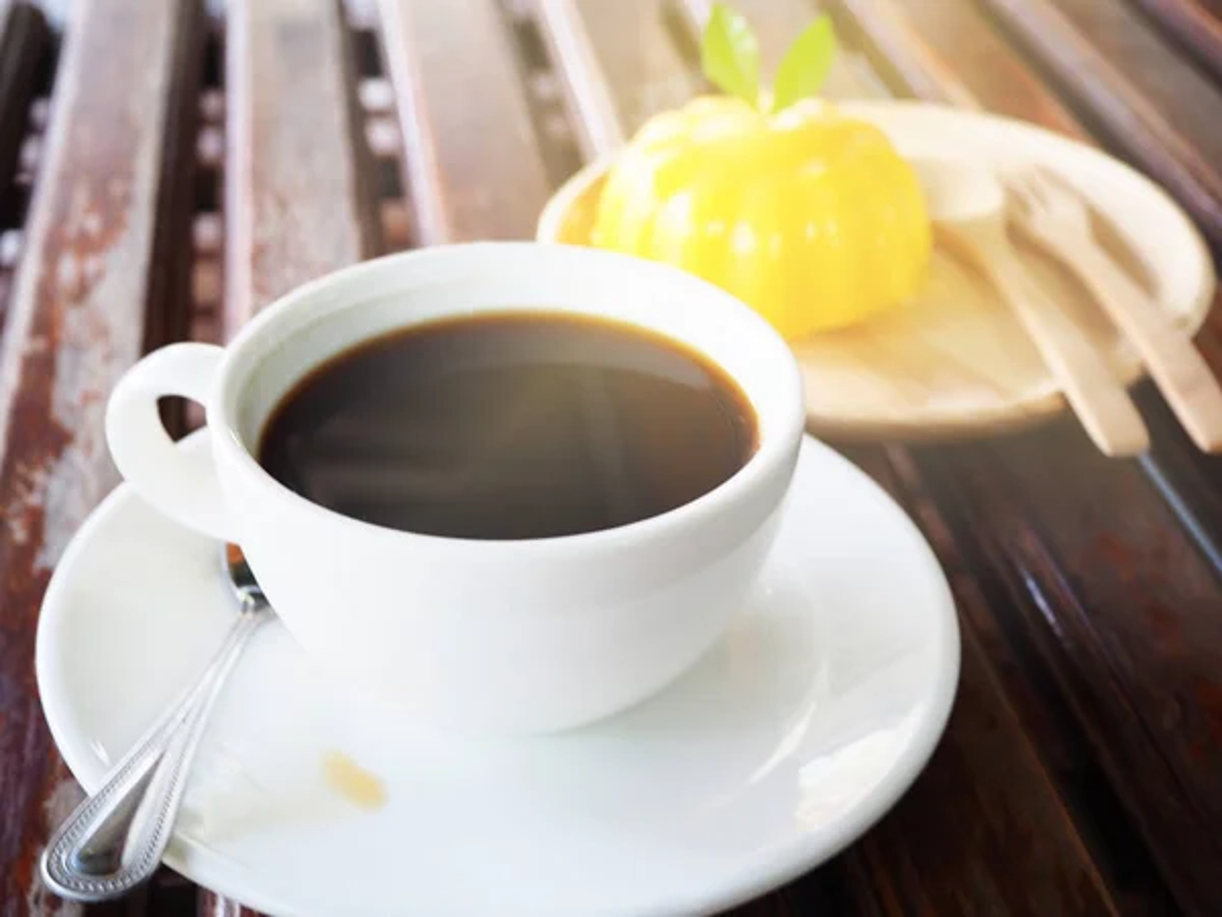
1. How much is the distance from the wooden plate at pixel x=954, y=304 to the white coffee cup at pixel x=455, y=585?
Roughly 0.198 m in a straight line.
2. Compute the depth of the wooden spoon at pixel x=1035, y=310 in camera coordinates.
Around 0.397 m.
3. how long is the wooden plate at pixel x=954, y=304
That's around 0.152 m.
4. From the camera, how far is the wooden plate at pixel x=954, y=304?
That's 0.427 m.
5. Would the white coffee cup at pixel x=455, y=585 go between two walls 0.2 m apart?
Yes
